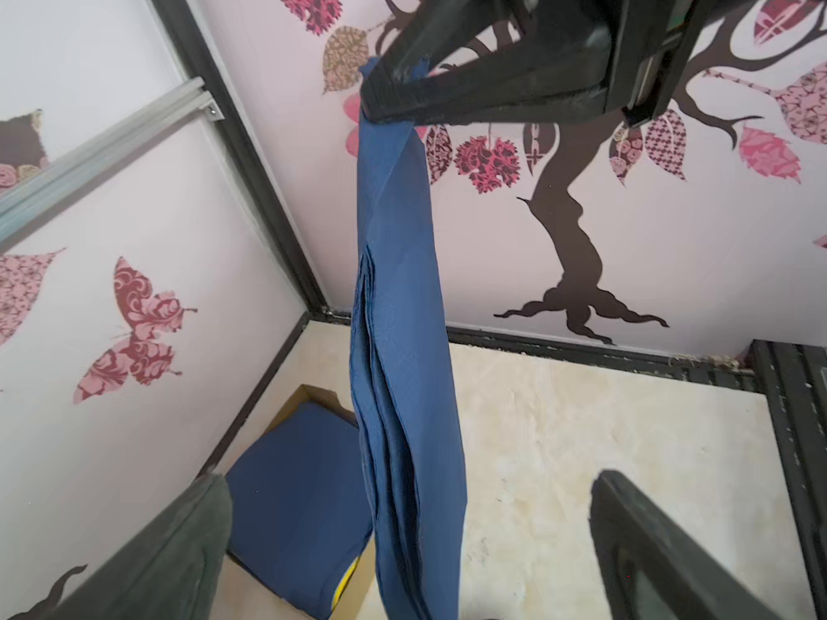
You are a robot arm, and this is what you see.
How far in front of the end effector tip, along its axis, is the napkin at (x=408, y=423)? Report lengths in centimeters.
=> about 4.6 cm
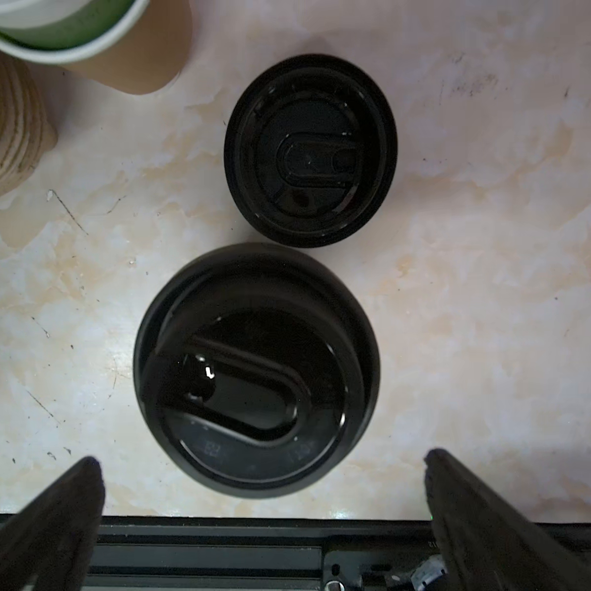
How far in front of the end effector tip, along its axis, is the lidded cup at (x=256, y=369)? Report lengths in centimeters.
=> about 1.9 cm
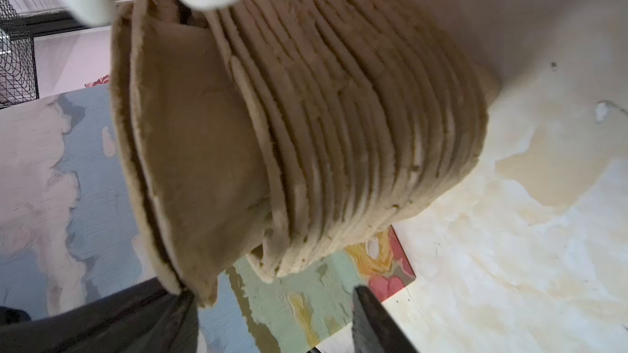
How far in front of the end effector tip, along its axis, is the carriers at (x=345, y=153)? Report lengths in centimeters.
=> about 1.6 cm
